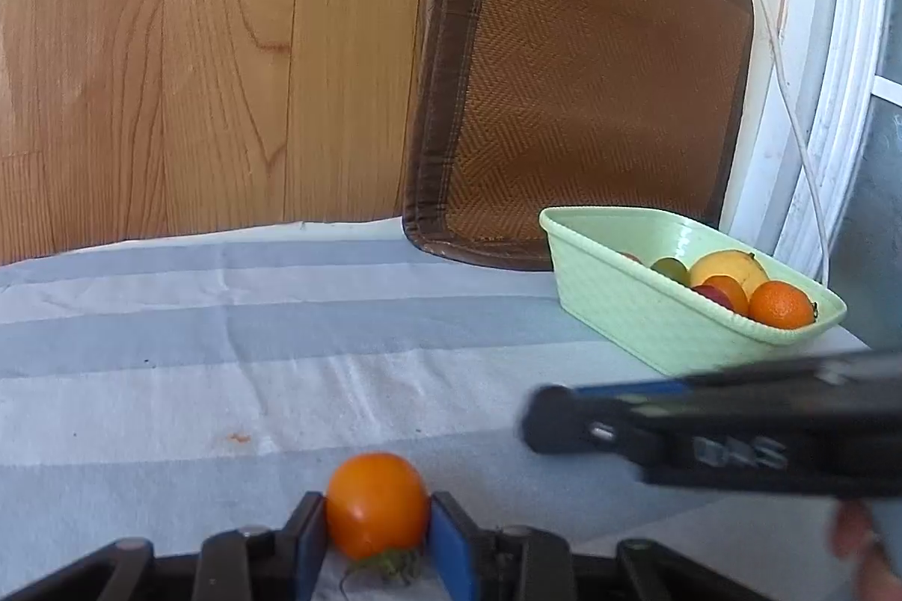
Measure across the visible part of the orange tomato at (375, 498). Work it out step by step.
Real size: about 2.8 cm
Opposite edges: (365, 454), (388, 553)
Size in pixels = sqrt((388 - 365)^2 + (553 - 454)^2) = 102 px
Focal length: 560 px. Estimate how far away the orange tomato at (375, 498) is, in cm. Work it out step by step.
Distance from the camera = focal length * real size / size in pixels = 560 * 2.8 / 102 = 15.4 cm
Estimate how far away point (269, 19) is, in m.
0.318
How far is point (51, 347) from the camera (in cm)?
24.1
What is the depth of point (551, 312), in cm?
32.7
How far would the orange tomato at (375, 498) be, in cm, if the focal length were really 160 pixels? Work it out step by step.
Distance from the camera = focal length * real size / size in pixels = 160 * 2.8 / 102 = 4.4 cm
